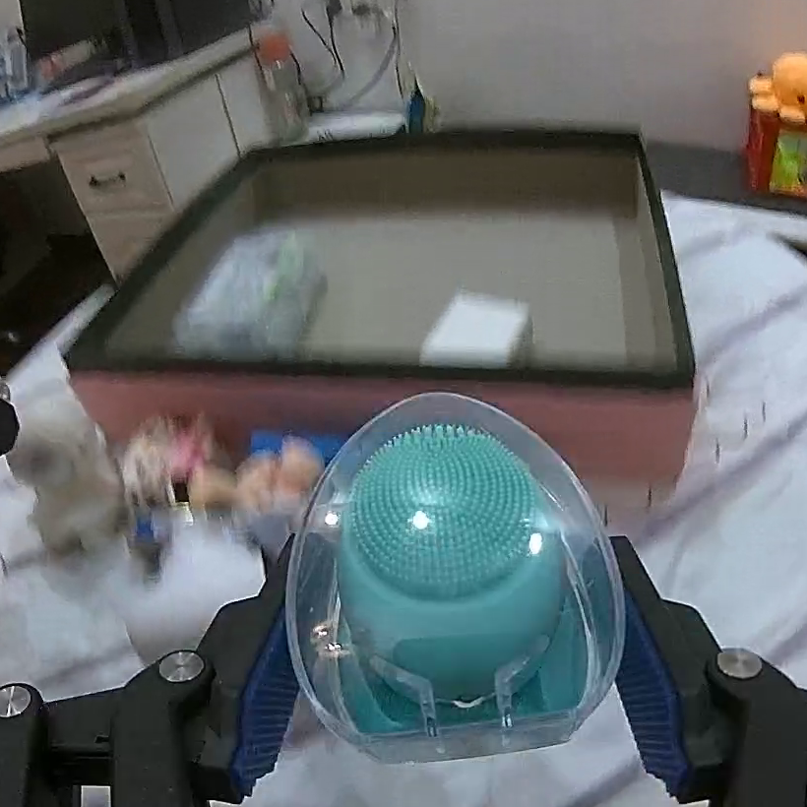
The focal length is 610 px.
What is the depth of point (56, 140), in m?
1.003
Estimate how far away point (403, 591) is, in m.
0.093
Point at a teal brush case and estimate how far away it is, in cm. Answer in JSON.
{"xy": [451, 570], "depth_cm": 9.3}
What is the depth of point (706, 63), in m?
1.058
